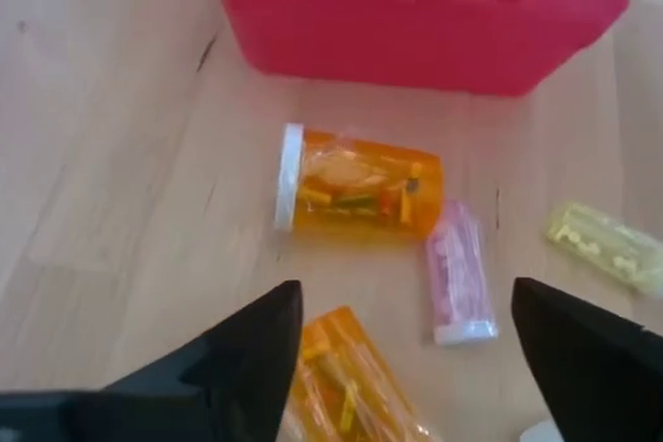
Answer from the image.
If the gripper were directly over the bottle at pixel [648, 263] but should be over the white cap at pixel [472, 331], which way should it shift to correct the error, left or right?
left

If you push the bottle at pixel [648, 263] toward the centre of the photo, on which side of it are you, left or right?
right

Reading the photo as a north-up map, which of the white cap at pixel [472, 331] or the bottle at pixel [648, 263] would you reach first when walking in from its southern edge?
the white cap

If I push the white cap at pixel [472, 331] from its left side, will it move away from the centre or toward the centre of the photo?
away from the centre

